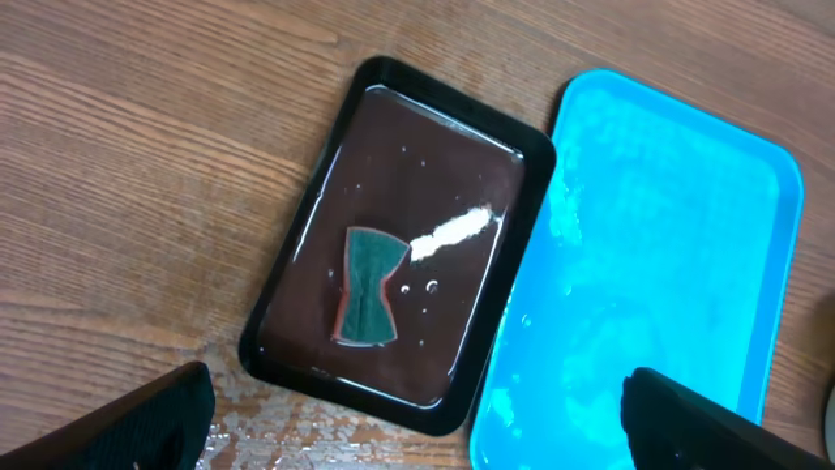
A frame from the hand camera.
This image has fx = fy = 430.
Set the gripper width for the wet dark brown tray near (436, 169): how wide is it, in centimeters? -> about 19.4 centimeters
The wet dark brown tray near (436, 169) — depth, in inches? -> about 15.1 inches
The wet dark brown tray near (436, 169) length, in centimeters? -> about 27.6 centimeters
